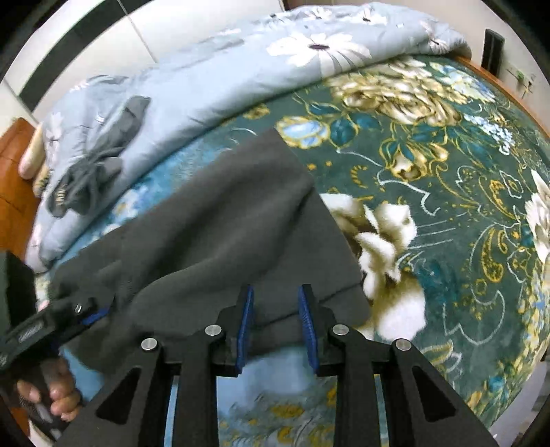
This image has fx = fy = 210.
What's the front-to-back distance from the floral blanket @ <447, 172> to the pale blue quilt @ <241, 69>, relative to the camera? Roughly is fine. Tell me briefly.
It's 14 cm deeper.
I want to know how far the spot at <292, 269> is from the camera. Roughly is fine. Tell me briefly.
The camera is 14 cm from the spot at <292, 269>.
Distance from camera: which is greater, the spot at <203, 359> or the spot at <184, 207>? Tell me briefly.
The farther one is the spot at <184, 207>.
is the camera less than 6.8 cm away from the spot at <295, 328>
No.
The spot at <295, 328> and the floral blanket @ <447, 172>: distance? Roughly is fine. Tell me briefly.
Roughly 24 cm.
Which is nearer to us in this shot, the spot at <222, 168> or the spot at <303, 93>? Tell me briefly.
That would be the spot at <222, 168>.
